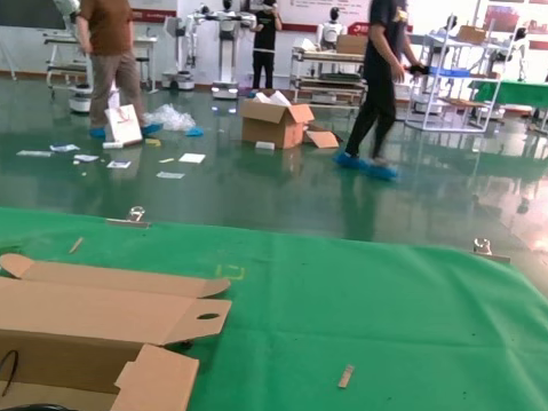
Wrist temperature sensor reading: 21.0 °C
Which is at a greater distance from the camera, the holed box located at [152, 397] or point [346, 277]? Answer in a sentence. Point [346, 277] is deeper.
For the log: distance between the holed box located at [152, 397] and point [48, 176]? [feet] Answer in a sentence. It comes to 10.2 feet.
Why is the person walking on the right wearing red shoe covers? The shoe covers are blue, not red.
I'd like the distance from the camera to point [259, 356]. [feet] Tell me briefly. 1.5 feet or so.
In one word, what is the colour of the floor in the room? Green
I want to know how far point [182, 319] is from the camera. [feet] Answer in a sentence. It's roughly 1.5 feet from the lens.
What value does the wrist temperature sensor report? The wrist temperature sensor reports 21.0 °C.
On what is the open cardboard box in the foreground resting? The open cardboard box is resting on a table covered with a green cloth.
